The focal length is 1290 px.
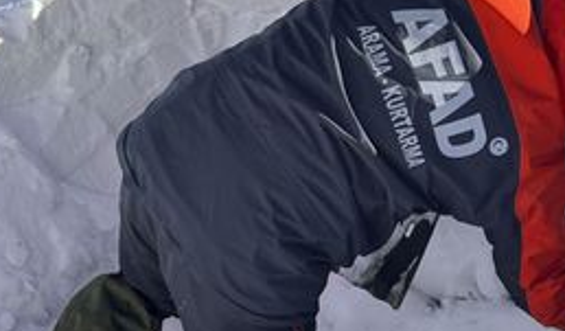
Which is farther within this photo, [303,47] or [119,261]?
[119,261]

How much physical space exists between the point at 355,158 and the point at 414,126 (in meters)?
0.13

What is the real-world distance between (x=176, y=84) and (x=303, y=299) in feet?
1.62

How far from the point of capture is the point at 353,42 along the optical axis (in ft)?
7.68

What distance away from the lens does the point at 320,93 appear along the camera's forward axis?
7.72ft

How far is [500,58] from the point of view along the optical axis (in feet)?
7.37

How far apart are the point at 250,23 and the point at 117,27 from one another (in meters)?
0.33

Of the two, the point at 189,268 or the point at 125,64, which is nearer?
the point at 189,268

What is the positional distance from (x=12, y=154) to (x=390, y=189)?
116 centimetres

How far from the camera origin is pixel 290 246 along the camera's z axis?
2362 mm

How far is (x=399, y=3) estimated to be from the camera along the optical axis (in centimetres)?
232

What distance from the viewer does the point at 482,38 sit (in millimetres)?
2254

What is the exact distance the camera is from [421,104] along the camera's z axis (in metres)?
2.27

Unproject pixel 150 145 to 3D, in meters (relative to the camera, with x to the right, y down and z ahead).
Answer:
(-0.25, -0.04, 2.49)

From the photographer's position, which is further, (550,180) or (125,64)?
(125,64)

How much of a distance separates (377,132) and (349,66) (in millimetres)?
130

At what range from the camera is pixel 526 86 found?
225cm

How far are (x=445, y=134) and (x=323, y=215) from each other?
0.28 m

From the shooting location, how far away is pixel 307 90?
7.78 feet

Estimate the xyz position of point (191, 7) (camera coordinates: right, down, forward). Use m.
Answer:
(-0.23, -0.40, 3.37)

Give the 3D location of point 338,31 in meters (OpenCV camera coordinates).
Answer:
(0.10, -0.24, 2.36)
